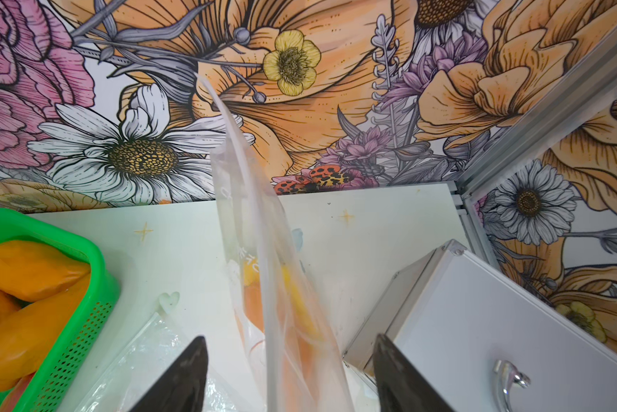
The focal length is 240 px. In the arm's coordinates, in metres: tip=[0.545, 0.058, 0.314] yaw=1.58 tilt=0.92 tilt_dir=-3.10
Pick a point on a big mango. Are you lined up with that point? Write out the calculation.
Big mango: at (11, 355)
Where the gripper would land if it went straight down: (299, 336)
Error right in the image ≈ -0.353 m
Error up in the image ≈ -0.020 m
Image right, in the arm's axes = (cos(yaw), sin(yaw)) = (cos(1.58), sin(1.58)) = (-0.009, 1.000)
Image up, in the arm's axes = (-sin(yaw), cos(yaw)) = (-1.000, -0.009)
Move = error right × image right + error up × image up = -0.353 × (-0.009, 1.000) + (-0.020) × (-1.000, -0.009) = (0.023, -0.353) m
New position = tip + move = (0.545, 0.058) + (0.023, -0.353) = (0.568, -0.295) m
Distance to move = √(0.023² + (-0.353)²) = 0.354 m
Lined up (within 0.02 m)? 0.354 ≥ 0.02, so no
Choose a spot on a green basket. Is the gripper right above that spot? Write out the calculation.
Green basket: at (57, 371)
Where the gripper would land if it went straight down: (299, 336)
Error right in the image ≈ -0.303 m
Error up in the image ≈ -0.037 m
Image right, in the arm's axes = (cos(yaw), sin(yaw)) = (cos(1.58), sin(1.58)) = (-0.009, 1.000)
Image up, in the arm's axes = (-sin(yaw), cos(yaw)) = (-1.000, -0.009)
Move = error right × image right + error up × image up = -0.303 × (-0.009, 1.000) + (-0.037) × (-1.000, -0.009) = (0.040, -0.303) m
New position = tip + move = (0.545, 0.058) + (0.040, -0.303) = (0.585, -0.245) m
Distance to move = √(0.040² + (-0.303)²) = 0.306 m
Lined up (within 0.02 m)? 0.306 ≥ 0.02, so no
